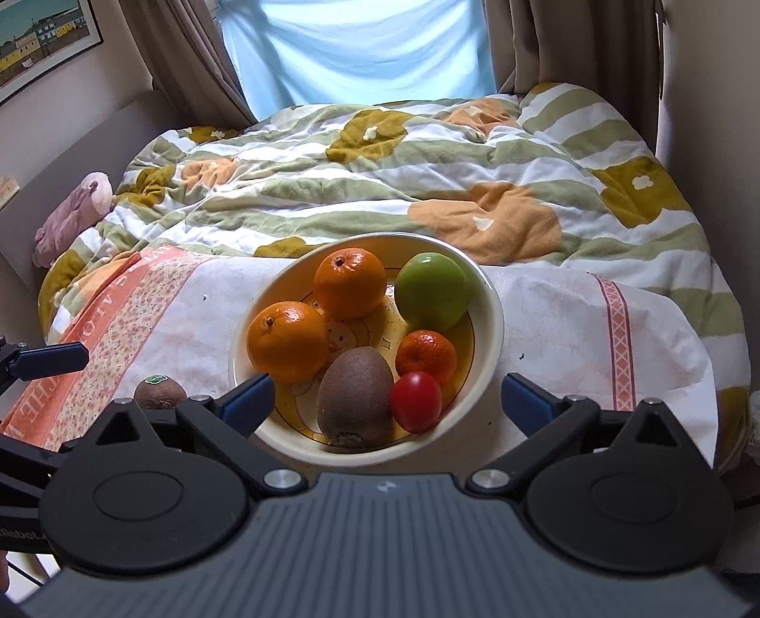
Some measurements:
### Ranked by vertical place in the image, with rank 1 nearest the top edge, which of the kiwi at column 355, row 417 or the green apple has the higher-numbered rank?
the kiwi

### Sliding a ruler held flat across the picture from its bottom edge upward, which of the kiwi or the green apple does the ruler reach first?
the kiwi

